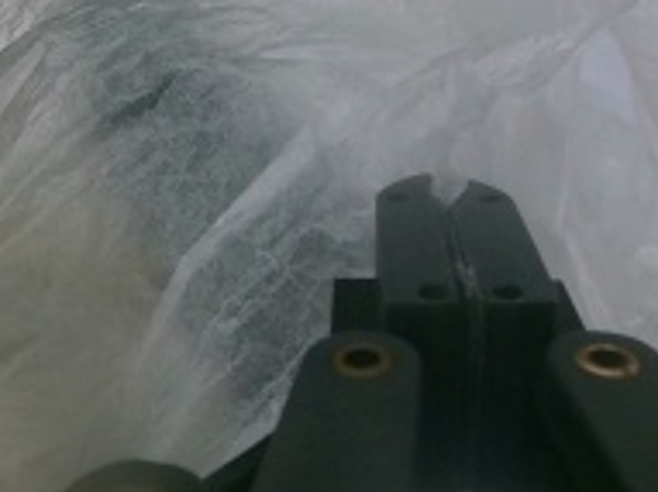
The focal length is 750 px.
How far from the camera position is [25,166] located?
0.544 feet

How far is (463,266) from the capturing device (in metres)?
0.089

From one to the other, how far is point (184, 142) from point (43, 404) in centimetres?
5.9

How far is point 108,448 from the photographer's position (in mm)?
119

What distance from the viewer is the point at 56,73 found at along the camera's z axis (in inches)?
6.97

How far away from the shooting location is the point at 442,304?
81 millimetres

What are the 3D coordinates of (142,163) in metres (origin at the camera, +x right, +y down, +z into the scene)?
(-0.038, -0.017, 0.156)

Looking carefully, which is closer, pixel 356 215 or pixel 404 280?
pixel 404 280

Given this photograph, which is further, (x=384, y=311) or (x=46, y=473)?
(x=46, y=473)

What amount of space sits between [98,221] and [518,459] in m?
0.096

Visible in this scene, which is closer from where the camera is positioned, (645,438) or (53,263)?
(645,438)

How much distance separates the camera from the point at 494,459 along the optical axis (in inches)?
3.30

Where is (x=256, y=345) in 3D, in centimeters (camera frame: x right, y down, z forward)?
(-1.1, 1.6, 12.1)

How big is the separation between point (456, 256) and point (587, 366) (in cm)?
2.5

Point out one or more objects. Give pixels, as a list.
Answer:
- plastic bag (366, 91)

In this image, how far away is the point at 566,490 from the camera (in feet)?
0.230

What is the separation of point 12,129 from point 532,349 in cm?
13.7

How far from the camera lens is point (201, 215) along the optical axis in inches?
5.63
